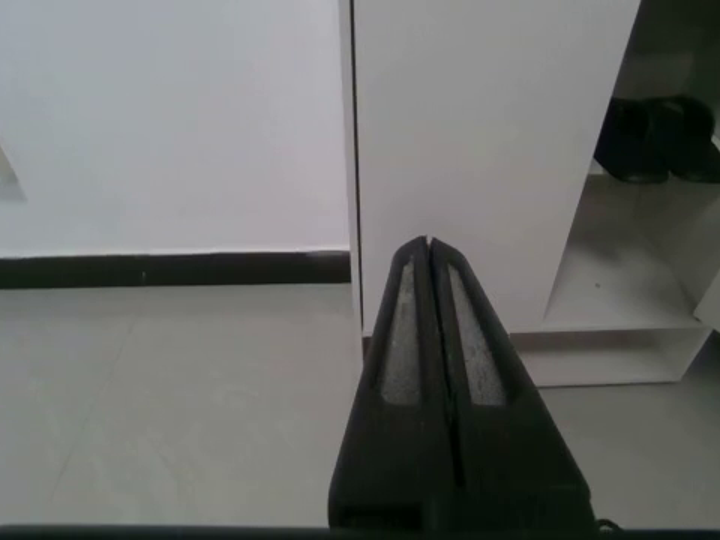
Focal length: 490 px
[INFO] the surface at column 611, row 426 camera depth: 29 inches
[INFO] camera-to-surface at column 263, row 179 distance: 34 inches
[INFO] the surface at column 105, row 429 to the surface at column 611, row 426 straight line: 31 inches
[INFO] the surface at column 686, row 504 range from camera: 26 inches
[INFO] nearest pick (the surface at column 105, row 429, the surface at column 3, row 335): The surface at column 105, row 429
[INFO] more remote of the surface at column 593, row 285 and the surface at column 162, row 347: The surface at column 162, row 347
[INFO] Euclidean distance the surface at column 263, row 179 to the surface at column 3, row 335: 22 inches
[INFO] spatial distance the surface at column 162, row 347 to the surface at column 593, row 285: 29 inches
